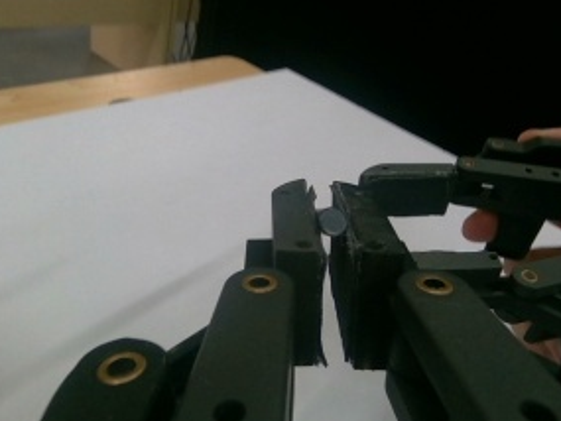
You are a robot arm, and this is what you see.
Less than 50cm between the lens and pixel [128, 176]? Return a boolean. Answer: True
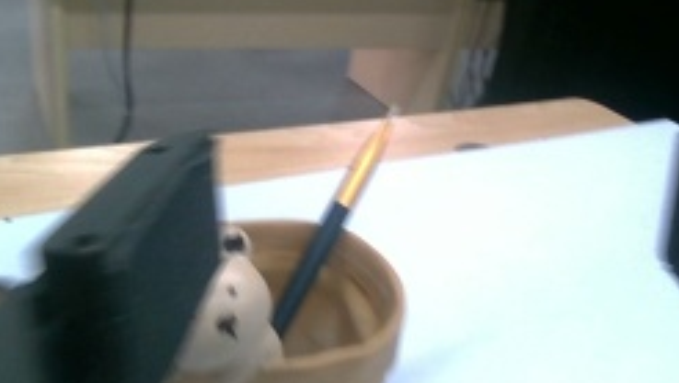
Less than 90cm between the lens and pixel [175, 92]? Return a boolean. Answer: False
